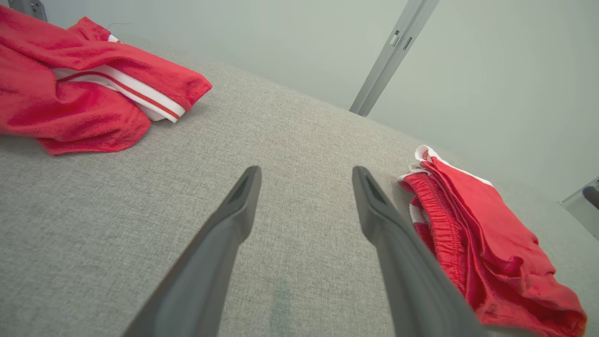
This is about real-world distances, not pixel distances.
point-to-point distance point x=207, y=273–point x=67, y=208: 14.7 cm
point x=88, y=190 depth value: 15.2 cm
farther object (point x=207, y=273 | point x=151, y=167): point x=151, y=167
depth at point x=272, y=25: 61.1 cm
